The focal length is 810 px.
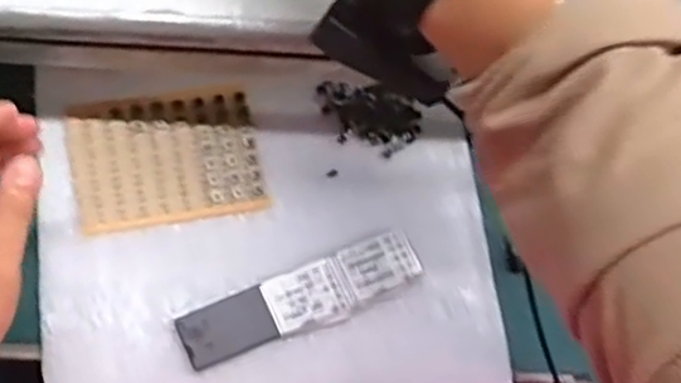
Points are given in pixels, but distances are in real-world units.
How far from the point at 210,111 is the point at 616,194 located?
292 mm

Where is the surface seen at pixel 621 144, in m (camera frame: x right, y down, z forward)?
(0.091, -0.016, 0.300)

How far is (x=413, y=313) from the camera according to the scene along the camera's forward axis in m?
0.53

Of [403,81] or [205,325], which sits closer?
[403,81]

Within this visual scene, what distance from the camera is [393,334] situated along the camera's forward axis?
521 millimetres

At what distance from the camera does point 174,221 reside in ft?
1.66

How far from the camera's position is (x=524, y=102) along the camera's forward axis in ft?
1.06

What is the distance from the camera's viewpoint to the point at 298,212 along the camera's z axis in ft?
1.74

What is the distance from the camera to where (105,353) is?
0.47 m

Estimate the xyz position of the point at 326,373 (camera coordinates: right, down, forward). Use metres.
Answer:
(-0.010, 0.111, 0.506)

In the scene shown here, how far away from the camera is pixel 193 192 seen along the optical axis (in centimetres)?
51.2

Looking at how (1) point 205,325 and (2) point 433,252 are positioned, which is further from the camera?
(2) point 433,252

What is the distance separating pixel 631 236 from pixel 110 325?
0.987 feet

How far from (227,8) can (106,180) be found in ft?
0.47

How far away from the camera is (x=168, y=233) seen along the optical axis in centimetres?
50.1

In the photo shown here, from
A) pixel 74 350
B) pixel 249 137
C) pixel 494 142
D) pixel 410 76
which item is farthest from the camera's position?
pixel 249 137

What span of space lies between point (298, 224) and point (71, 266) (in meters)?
0.15

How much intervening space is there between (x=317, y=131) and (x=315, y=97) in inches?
0.90

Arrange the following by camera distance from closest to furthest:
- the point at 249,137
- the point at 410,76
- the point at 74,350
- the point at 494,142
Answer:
1. the point at 494,142
2. the point at 410,76
3. the point at 74,350
4. the point at 249,137

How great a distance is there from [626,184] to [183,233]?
281 millimetres

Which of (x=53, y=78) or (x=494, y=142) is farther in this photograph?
(x=53, y=78)

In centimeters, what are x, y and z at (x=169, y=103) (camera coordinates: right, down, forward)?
(-11.3, -5.8, 52.6)

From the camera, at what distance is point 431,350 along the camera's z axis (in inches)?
20.65
